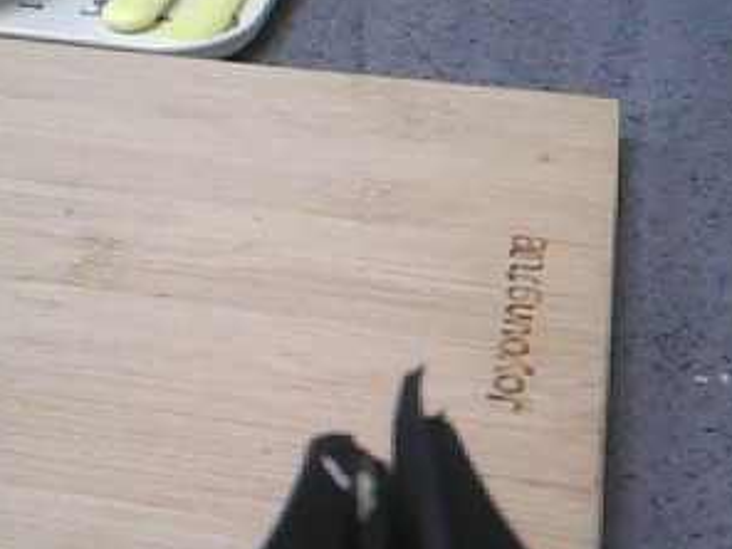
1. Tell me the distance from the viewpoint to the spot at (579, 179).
37.2 centimetres.
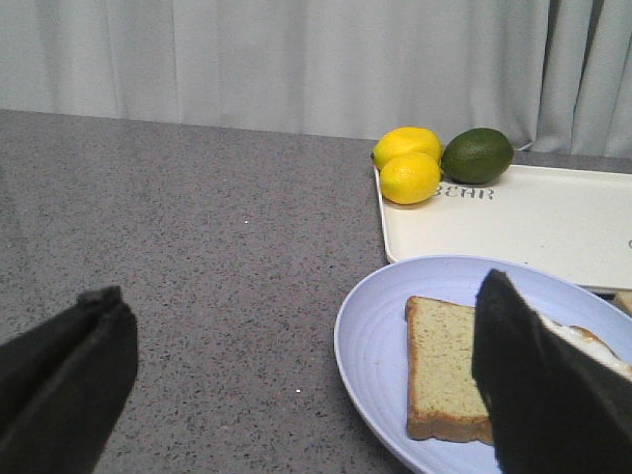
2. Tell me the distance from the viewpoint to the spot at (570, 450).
7.6 centimetres.
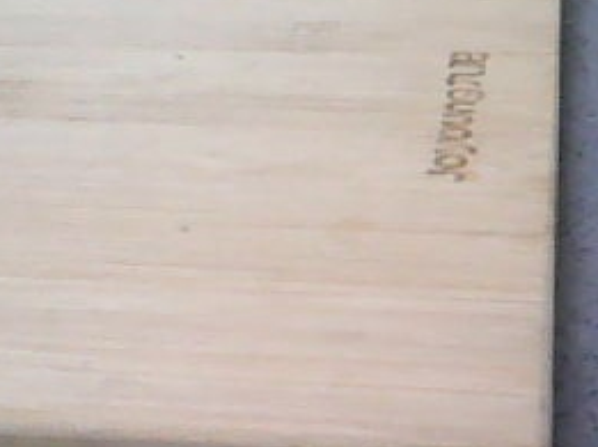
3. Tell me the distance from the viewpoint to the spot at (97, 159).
26.9 centimetres.
